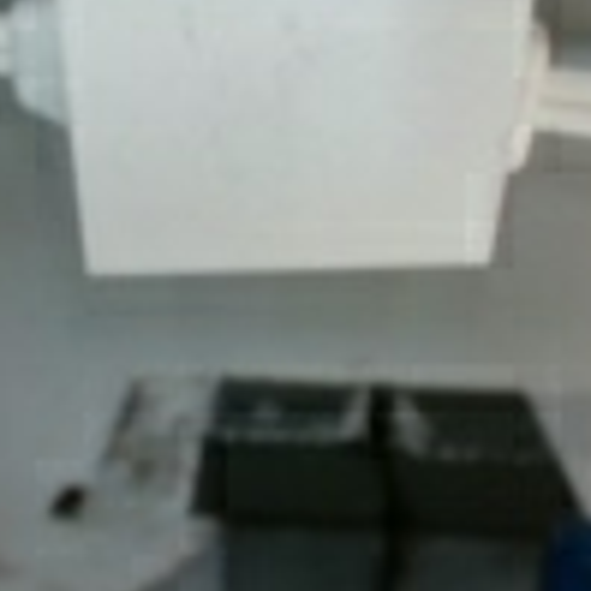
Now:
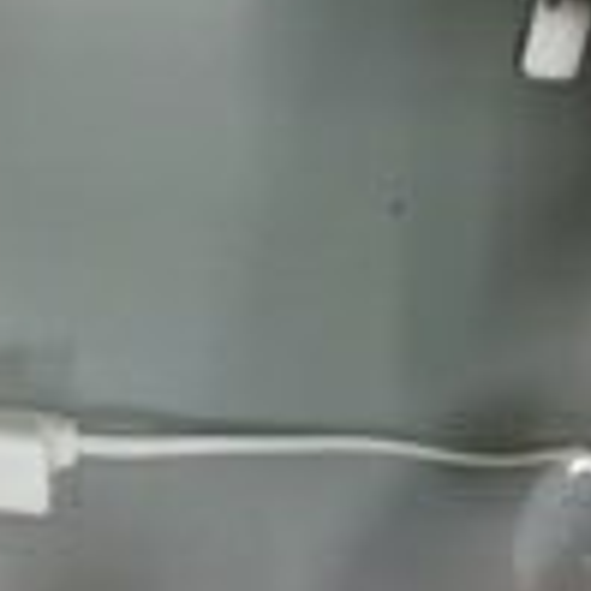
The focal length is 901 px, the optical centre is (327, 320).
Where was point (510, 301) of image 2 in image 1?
out of view
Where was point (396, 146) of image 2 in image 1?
out of view
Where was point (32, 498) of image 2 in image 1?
[416, 200]
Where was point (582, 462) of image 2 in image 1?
out of view
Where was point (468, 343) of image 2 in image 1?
out of view
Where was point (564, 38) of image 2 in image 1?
out of view
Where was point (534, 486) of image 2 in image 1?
out of view
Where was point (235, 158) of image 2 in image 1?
out of view
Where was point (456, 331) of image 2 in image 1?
out of view
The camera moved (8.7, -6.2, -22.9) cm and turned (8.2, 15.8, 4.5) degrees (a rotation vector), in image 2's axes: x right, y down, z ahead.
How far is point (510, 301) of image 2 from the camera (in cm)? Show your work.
Match in image 1: out of view, so can't triangulate
Estimated depth ≈ 36.3 cm
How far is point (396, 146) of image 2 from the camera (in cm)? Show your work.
Match in image 1: out of view, so can't triangulate
Estimated depth ≈ 32.4 cm
